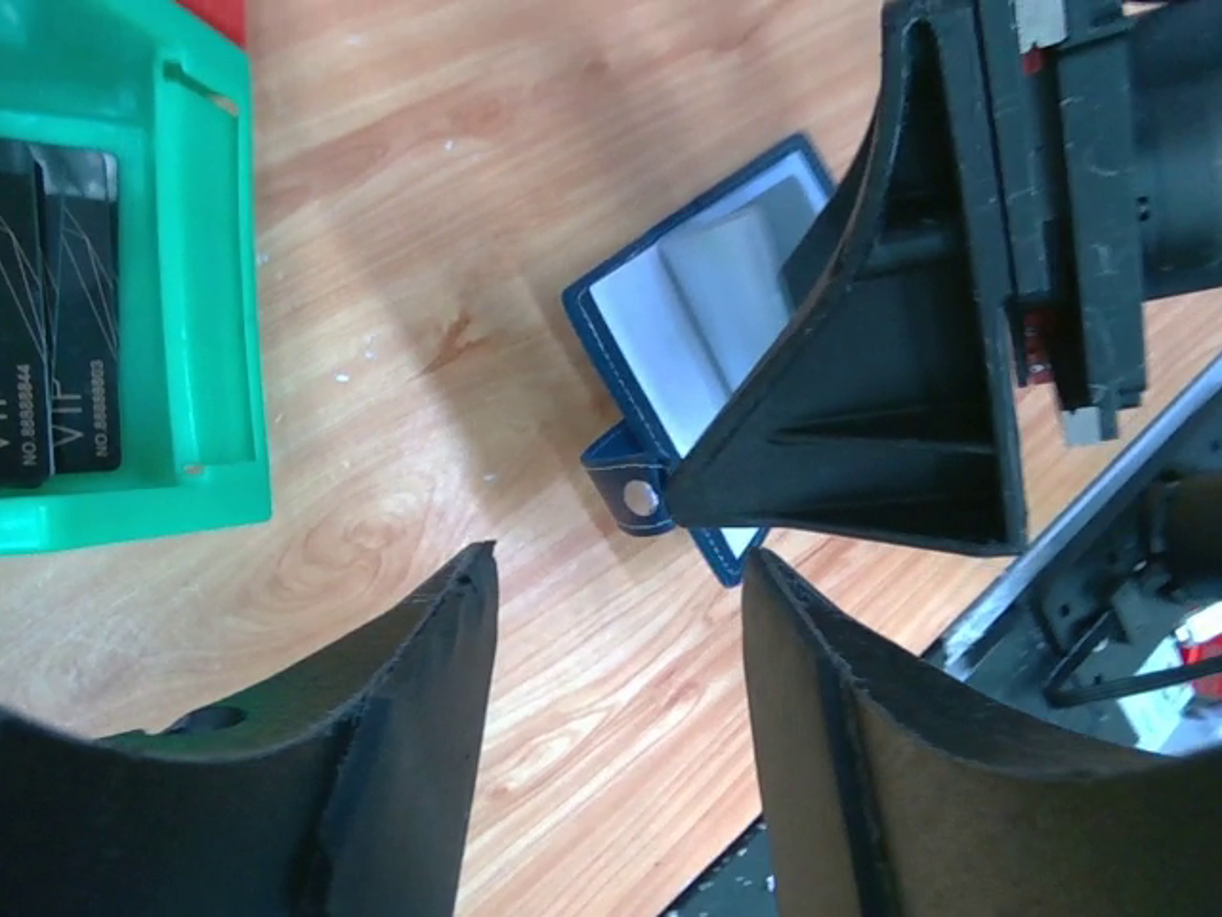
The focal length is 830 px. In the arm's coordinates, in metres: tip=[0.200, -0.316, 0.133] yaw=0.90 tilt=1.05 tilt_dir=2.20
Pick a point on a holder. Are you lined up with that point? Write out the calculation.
Holder: pixel (699, 306)
Spot straight below the gripper: (455, 555)
Gap right in the picture ≈ 0.067 m
Gap up in the picture ≈ 0.080 m
Picture right, in the arm's axes = (cos(yaw), sin(yaw)) = (cos(0.90), sin(0.90)) = (0.622, 0.783)
Picture up, in the arm's axes = (-sin(yaw), cos(yaw)) = (-0.783, 0.622)
Move = gap right × picture right + gap up × picture up = 0.067 × (0.622, 0.783) + 0.080 × (-0.783, 0.622) = (-0.021, 0.102) m
Target = tip + move = (0.200, -0.316) + (-0.021, 0.102) = (0.179, -0.214) m
Distance to move = √((-0.021)² + 0.102²) = 0.104 m
Lined up (within 0.02 m)? 0.104 ≥ 0.02, so no
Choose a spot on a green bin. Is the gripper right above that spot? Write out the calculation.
Green bin: pixel (212, 287)
Spot straight below the gripper: (455, 555)
Gap right in the picture ≈ -0.072 m
Gap up in the picture ≈ 0.064 m
Picture right, in the arm's axes = (cos(yaw), sin(yaw)) = (cos(0.90), sin(0.90)) = (0.622, 0.783)
Picture up, in the arm's axes = (-sin(yaw), cos(yaw)) = (-0.783, 0.622)
Move = gap right × picture right + gap up × picture up = -0.072 × (0.622, 0.783) + 0.064 × (-0.783, 0.622) = (-0.095, -0.017) m
Target = tip + move = (0.200, -0.316) + (-0.095, -0.017) = (0.105, -0.333) m
Distance to move = √((-0.095)² + (-0.017)²) = 0.097 m
Lined up (within 0.02 m)? 0.097 ≥ 0.02, so no
